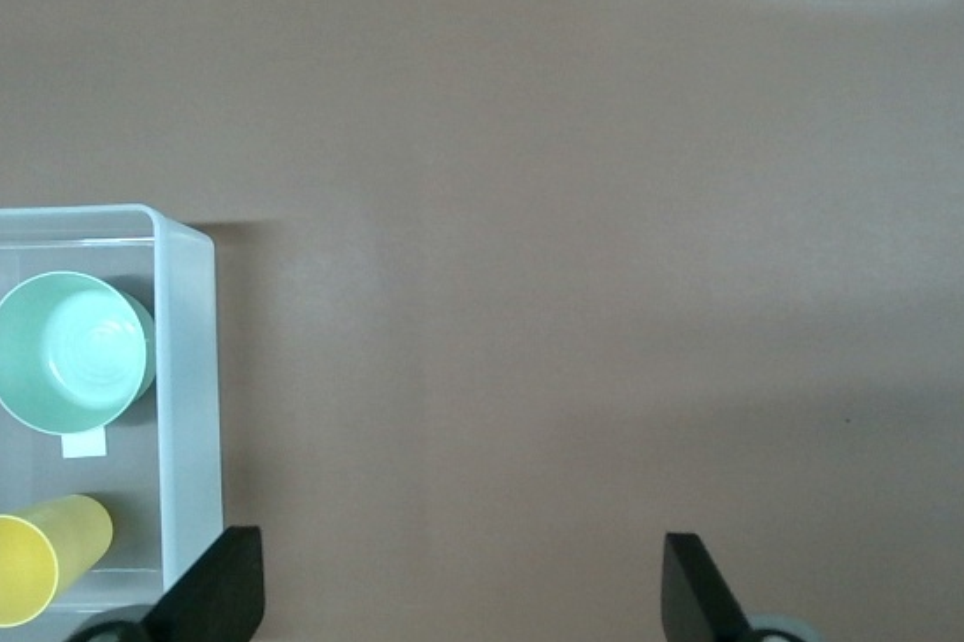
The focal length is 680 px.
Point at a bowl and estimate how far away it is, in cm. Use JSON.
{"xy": [64, 346], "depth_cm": 53.9}
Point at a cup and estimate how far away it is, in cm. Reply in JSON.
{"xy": [20, 558], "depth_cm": 48.7}
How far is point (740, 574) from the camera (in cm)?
53.5
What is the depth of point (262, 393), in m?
0.54
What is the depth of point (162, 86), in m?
0.54
